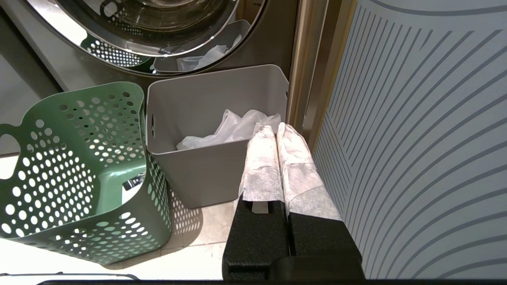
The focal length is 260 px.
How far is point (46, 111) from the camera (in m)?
0.634
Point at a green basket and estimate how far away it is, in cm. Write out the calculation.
Position in the image: (65, 214)
Endpoints: (61, 93), (92, 261)
Size in the image = √((92 - 61)² + (261 - 93)²) = 171 px
Real size ≈ 42.2 cm
Distance from the camera = focal length × real size / size in the image = 260 × 42.2 / 171 = 64.2 cm
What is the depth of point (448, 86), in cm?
17.5
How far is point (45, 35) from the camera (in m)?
0.608
